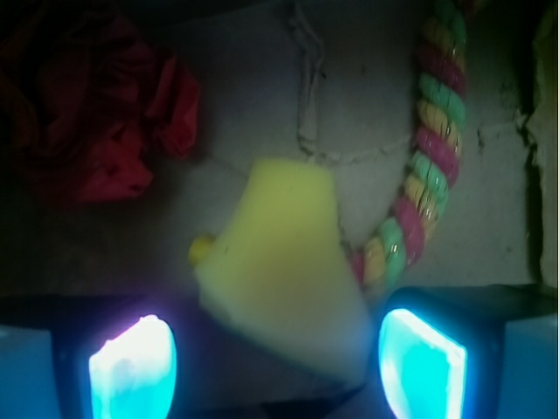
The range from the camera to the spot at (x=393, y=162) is thirteen centimetres.
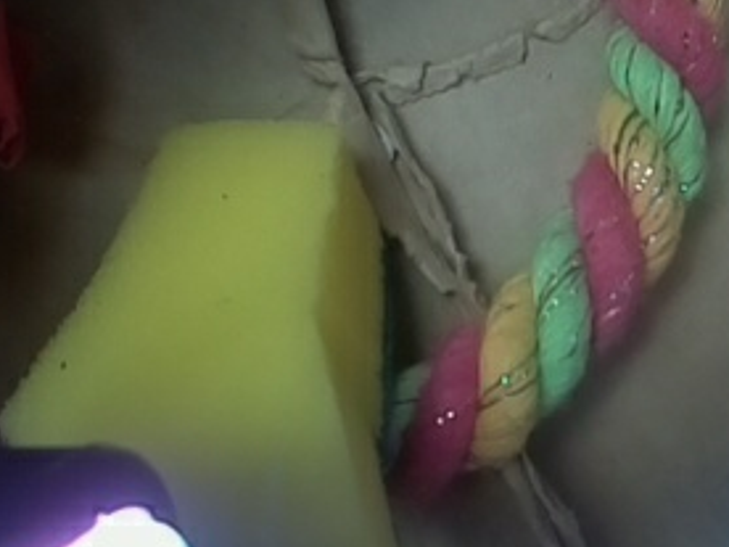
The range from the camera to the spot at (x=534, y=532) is thirteen centimetres.
